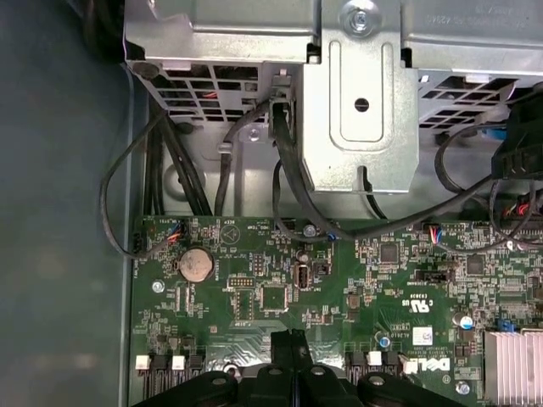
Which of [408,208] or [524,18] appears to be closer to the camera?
[524,18]

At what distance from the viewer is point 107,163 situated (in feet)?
0.584

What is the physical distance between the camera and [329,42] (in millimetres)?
138

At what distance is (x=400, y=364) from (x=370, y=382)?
0.383ft

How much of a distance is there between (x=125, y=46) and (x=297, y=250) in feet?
0.471

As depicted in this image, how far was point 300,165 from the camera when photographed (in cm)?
14.1

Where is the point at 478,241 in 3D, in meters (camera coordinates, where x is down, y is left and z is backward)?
(0.023, -0.137, -0.220)

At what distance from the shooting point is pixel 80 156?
15.2 cm

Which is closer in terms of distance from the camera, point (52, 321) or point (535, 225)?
point (52, 321)

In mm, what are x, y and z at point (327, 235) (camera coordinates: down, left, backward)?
(18, -36, -214)

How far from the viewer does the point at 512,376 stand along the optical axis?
0.208 meters

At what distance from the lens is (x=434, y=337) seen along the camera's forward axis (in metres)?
0.215

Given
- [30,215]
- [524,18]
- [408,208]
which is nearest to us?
[30,215]

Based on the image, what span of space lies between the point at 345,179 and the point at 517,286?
6.70 inches

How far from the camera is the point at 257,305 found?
211 millimetres

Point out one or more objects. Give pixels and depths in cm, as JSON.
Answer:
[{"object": "green motherboard", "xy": [272, 289], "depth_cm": 21.2}, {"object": "steel drive cage", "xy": [356, 102], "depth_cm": 13.8}]

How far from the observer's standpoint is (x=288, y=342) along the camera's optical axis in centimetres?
13.9

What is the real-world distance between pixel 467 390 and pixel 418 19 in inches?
8.64
